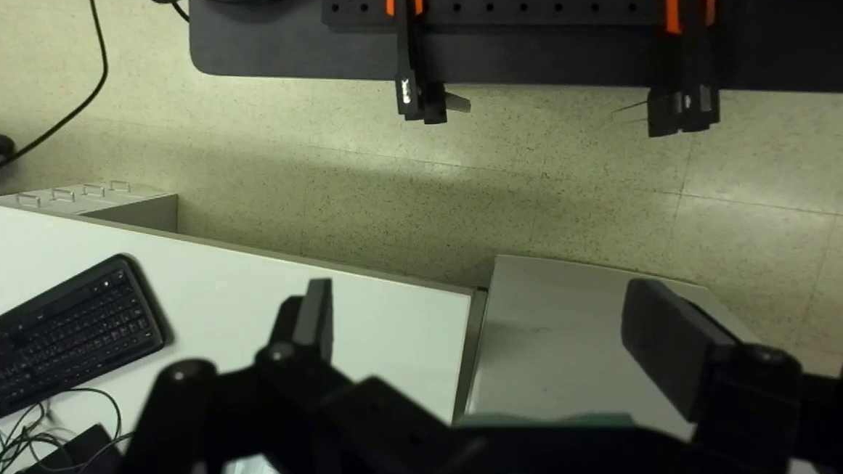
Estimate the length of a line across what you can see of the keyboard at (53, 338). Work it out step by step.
True size ~ 15.8 cm
Endpoints: (34, 298), (75, 384)
Size in the image = sqrt((75 - 34)**2 + (384 - 298)**2) = 95 px
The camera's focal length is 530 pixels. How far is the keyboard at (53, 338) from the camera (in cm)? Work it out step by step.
Depth = focal length * true size / size in the image = 530 * 15.8 / 95 = 88.1 cm
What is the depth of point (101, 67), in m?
1.658
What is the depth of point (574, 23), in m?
0.402
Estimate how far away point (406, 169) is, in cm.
145.0
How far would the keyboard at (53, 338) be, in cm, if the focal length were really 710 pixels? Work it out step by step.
Depth = focal length * true size / size in the image = 710 * 15.8 / 95 = 118.1 cm
